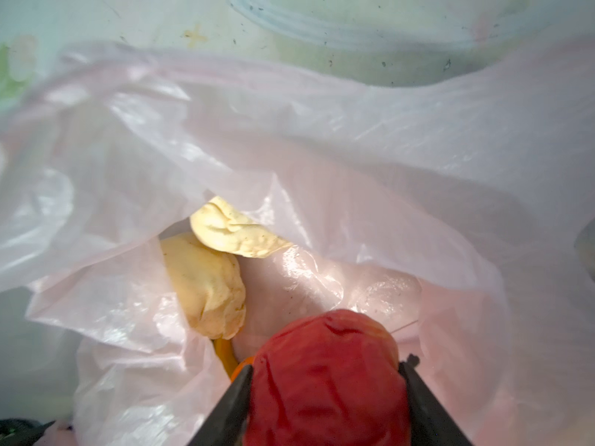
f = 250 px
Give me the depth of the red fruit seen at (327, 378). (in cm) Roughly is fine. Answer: 7 centimeters
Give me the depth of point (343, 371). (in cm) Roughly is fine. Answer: 7 centimeters
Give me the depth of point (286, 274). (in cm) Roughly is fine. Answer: 21 centimeters
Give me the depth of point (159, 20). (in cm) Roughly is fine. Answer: 26 centimeters
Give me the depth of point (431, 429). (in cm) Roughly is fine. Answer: 6 centimeters
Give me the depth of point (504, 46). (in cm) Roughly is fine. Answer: 17 centimeters
